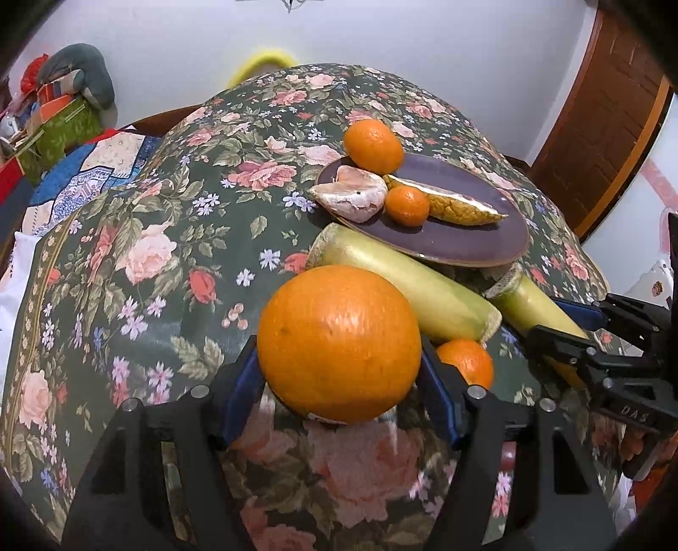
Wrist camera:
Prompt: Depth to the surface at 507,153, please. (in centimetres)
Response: About 168.7 centimetres from the camera.

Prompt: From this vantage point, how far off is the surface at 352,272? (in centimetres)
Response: The surface at 352,272 sits about 9.5 centimetres away.

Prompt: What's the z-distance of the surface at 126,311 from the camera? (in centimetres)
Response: Around 10.8 centimetres.

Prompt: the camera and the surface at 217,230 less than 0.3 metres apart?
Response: Yes.

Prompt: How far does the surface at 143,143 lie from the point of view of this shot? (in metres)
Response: I'd estimate 0.538 metres.

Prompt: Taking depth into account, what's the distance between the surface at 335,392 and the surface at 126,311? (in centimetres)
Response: Roughly 12.2 centimetres in a straight line.

